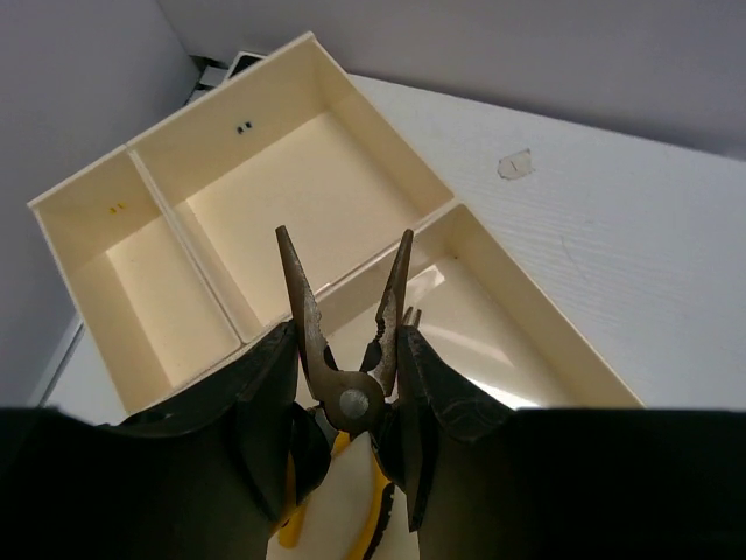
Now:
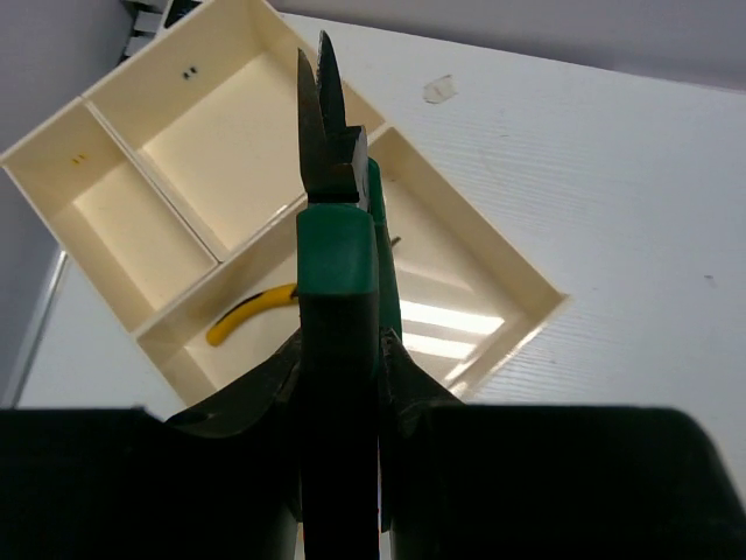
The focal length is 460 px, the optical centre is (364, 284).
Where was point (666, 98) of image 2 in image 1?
out of view
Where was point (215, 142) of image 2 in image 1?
[261, 202]
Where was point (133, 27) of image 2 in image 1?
[199, 80]
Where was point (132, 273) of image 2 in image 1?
[151, 337]
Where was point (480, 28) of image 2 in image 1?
[568, 101]
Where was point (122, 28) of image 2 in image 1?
[188, 81]
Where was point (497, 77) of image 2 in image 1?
[584, 156]
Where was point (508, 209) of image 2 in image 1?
[592, 309]
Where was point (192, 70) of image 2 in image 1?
[247, 125]
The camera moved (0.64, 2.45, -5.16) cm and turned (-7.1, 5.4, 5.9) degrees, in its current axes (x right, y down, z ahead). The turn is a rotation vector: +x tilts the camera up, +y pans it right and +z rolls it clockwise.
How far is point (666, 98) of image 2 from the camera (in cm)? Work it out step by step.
Same point in image 1: out of view, so can't triangulate
Estimated depth ≈ 38.6 cm
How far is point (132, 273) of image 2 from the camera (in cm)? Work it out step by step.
Same point in image 1: (151, 337)
Lens distortion: small
With the camera's turn undone = (151, 337) rotated by (7.1, -5.4, -5.9) degrees = (102, 306)
Disparity in y = 306 - 273 = 33 px
Pixels from centre = 306 - 284 = 22 px
Depth = (focal length · move down - pixels from centre · move ahead) / disparity = (460 · 2.45 - 22 · (-5.16)) / 33 = (1127 - (-113.52)) / 33 = 1240.52 / 33 = 37.6 cm
